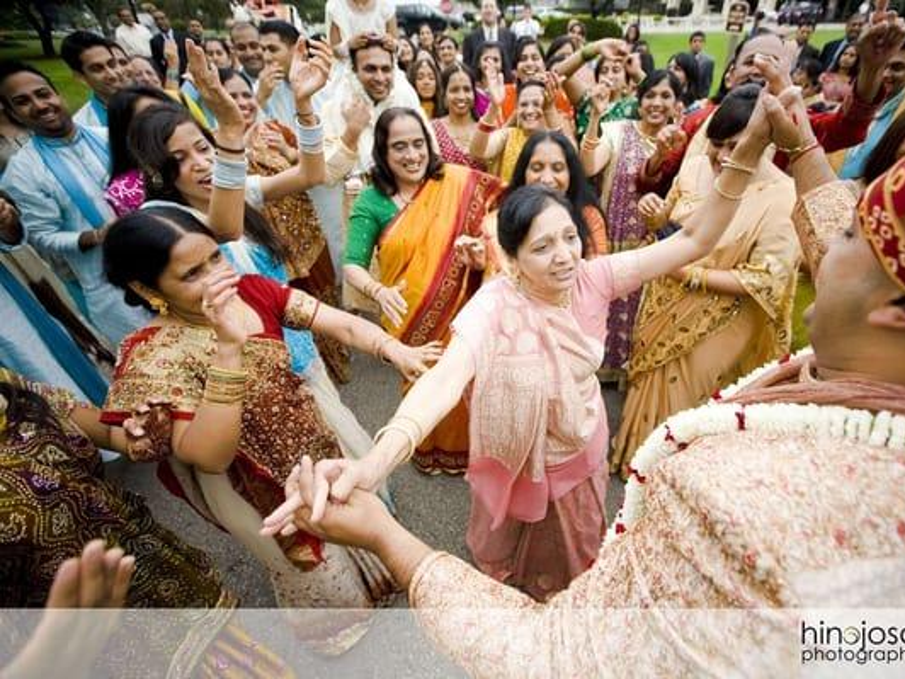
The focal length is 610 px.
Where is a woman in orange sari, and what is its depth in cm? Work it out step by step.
Position in the image: (419, 254)
Opposite edges: (405, 111), (439, 472)
Size in the image = √((439 - 405)² + (472 - 111)²) = 363 px
Actual size ≈ 129.3 cm
Depth = focal length · actual size / size in the image = 610 · 129.3 / 363 = 217.3 cm
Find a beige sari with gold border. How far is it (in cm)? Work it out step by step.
Position in the image: (710, 319)
Opposite edges: (625, 472), (781, 172)
Size in the image = √((781 - 625)² + (472 - 172)²) = 338 px
Actual size ≈ 114.0 cm
Depth = focal length · actual size / size in the image = 610 · 114.0 / 338 = 205.7 cm
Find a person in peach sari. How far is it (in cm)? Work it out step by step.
Position in the image: (535, 387)
Opposite edges: (477, 564), (749, 145)
Size in the image = √((749 - 477)² + (564 - 145)²) = 500 px
Actual size ≈ 125.3 cm
Depth = focal length · actual size / size in the image = 610 · 125.3 / 500 = 152.9 cm
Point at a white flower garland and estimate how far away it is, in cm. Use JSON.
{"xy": [798, 424], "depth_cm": 79.5}
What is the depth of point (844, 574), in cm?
70.4
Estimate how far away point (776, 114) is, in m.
1.340
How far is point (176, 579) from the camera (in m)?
1.371
